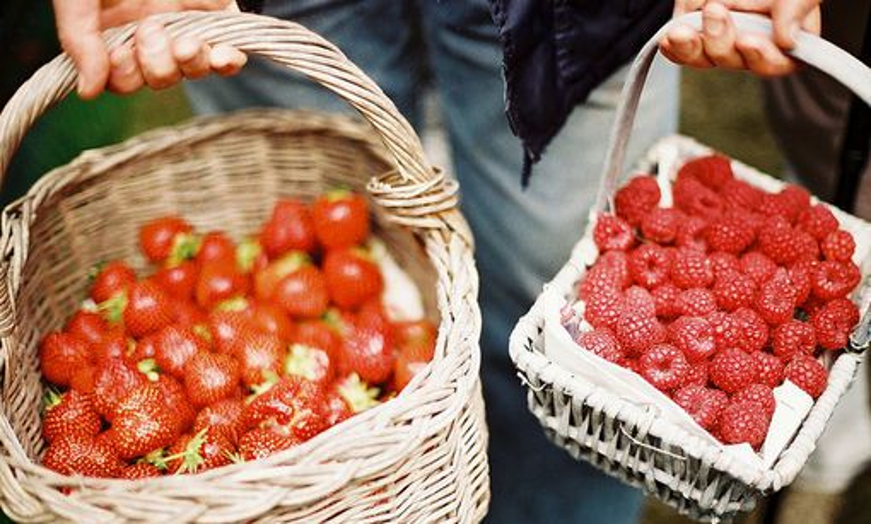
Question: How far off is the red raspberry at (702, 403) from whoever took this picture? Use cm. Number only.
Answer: 62.3

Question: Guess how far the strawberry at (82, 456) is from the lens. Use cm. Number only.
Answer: 67.1

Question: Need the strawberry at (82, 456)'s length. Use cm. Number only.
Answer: 3.6

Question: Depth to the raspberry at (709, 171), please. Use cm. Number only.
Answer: 71.8

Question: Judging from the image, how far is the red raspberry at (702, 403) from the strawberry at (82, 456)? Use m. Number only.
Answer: 0.285

